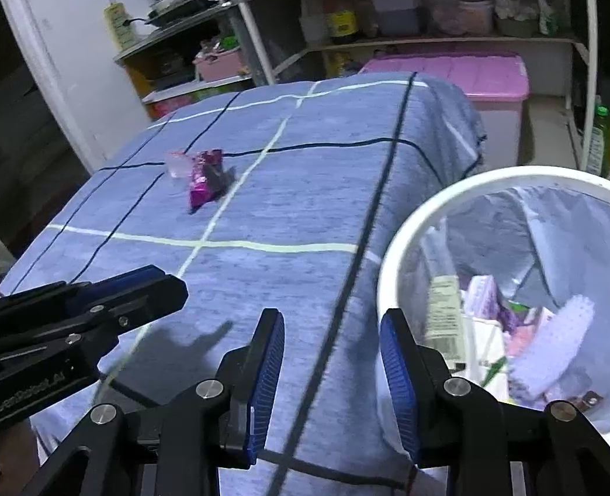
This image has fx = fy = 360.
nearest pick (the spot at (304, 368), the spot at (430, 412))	the spot at (430, 412)
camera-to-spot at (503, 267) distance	0.33 m
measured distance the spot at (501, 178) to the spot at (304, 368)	0.22 m
